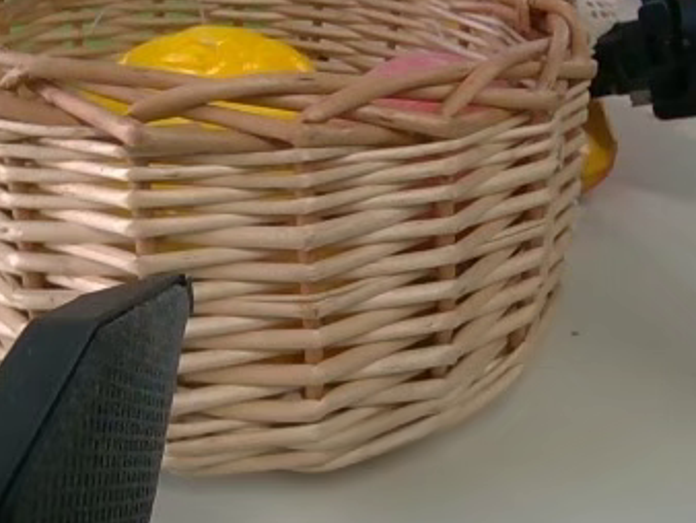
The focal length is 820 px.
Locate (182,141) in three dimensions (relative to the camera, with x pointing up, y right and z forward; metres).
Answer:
(0.022, -0.031, 0.152)

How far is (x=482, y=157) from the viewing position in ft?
0.581

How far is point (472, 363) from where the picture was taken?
20.4 cm

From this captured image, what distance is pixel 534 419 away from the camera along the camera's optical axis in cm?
23.8

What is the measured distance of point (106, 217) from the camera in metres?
0.164

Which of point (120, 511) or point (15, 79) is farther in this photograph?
point (15, 79)

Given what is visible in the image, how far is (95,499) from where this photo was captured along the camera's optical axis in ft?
0.246

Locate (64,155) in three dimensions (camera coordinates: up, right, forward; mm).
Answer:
(21, -55, 162)

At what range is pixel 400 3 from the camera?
30.4 centimetres

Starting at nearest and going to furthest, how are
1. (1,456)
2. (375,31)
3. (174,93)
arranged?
(1,456) → (174,93) → (375,31)

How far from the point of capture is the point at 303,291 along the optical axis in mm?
171

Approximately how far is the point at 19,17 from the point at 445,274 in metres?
0.165

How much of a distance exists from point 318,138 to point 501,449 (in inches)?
4.60

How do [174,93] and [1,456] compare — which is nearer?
[1,456]

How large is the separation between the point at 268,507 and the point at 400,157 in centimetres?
10.0

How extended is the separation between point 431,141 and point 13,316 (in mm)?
103

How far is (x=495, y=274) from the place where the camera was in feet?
0.646

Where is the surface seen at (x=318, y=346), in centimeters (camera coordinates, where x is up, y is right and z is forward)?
(-1.8, -0.6, 17.5)

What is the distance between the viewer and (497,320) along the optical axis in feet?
0.685

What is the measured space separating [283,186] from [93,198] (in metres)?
0.038

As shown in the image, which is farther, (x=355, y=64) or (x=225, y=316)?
(x=355, y=64)

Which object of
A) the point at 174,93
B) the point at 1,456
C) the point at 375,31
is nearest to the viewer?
the point at 1,456

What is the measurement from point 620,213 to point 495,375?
0.168 metres
